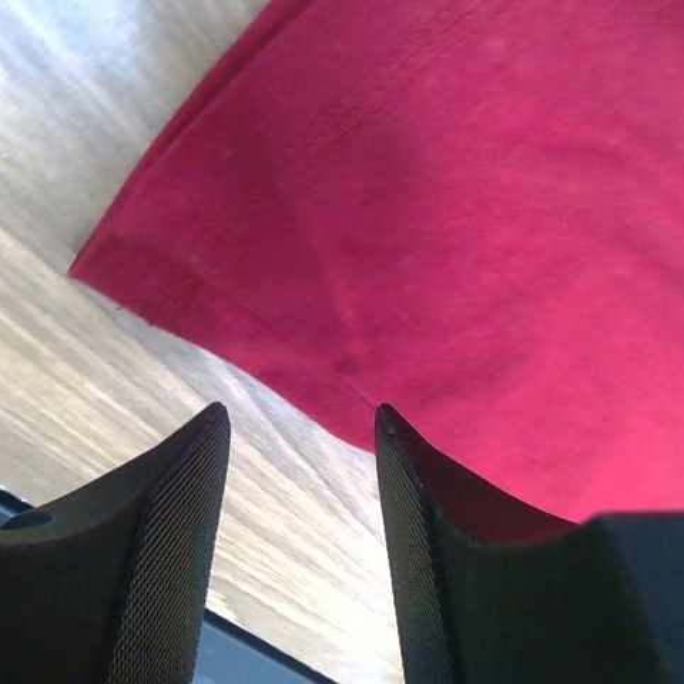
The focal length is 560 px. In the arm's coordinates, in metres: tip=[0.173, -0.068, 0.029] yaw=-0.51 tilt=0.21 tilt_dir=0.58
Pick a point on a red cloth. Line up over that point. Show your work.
Red cloth: pixel (483, 217)
Where the gripper would land: (293, 371)
Offset right in the picture ≈ 0.048 m
Offset up in the picture ≈ 0.047 m
Picture right, in the arm's axes = (cos(yaw), sin(yaw)) = (cos(-0.51), sin(-0.51)) = (0.873, -0.488)
Picture up, in the arm's axes = (-sin(yaw), cos(yaw)) = (0.488, 0.873)
Move = offset right × picture right + offset up × picture up = 0.048 × (0.873, -0.488) + 0.047 × (0.488, 0.873) = (0.065, 0.018) m
Goal = tip + move = (0.173, -0.068) + (0.065, 0.018) = (0.238, -0.050) m
Distance to move = √(0.065² + 0.018²) = 0.067 m
Lined up before the move (within 0.02 m)? 0.067 ≥ 0.02, so no
